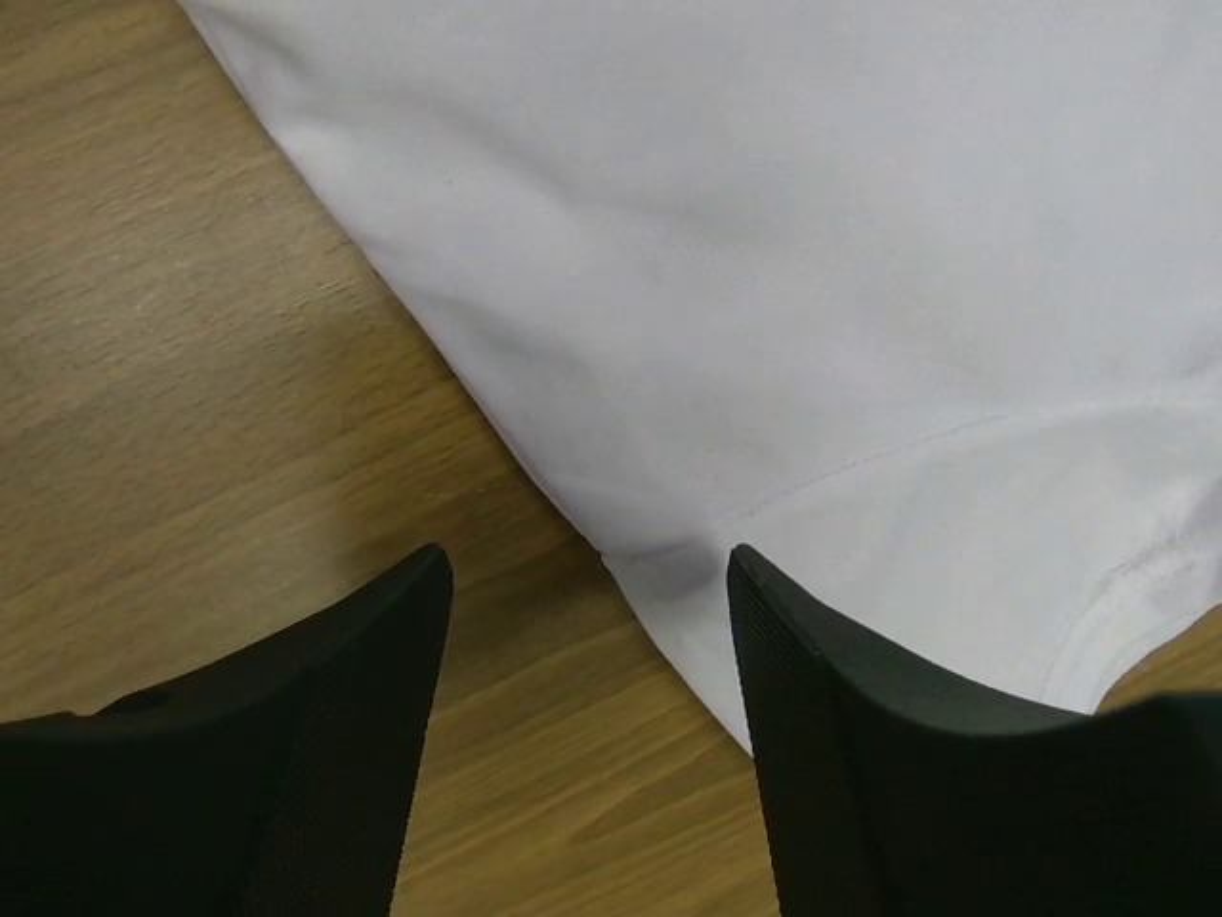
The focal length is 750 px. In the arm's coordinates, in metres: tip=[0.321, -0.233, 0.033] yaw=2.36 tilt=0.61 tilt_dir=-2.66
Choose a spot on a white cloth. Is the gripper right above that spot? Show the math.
White cloth: at (837, 285)
Where the gripper would land: (570, 530)
Error right in the picture ≈ 0.059 m
Error up in the picture ≈ 0.053 m
Picture right, in the arm's axes = (cos(yaw), sin(yaw)) = (cos(2.36), sin(2.36)) = (-0.710, 0.704)
Picture up, in the arm's axes = (-sin(yaw), cos(yaw)) = (-0.704, -0.710)
Move = error right · picture right + error up · picture up = 0.059 · (-0.710, 0.704) + 0.053 · (-0.704, -0.710) = (-0.079, 0.004) m
Target = tip + move = (0.321, -0.233) + (-0.079, 0.004) = (0.242, -0.229) m
Length of the move = √((-0.079)² + 0.004²) = 0.079 m
Lined up (within 0.02 m)? 0.079 ≥ 0.02, so no
